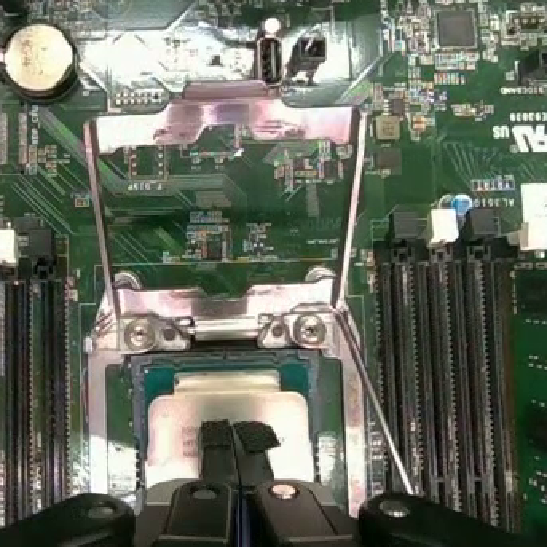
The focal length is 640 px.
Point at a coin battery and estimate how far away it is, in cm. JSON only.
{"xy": [37, 62], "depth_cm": 17.9}
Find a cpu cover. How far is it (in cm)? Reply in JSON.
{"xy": [220, 120], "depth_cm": 17.8}
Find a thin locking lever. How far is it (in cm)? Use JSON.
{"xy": [391, 445], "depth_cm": 17.3}
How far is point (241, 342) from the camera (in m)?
0.172
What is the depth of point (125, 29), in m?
0.186
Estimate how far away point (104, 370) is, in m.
0.174
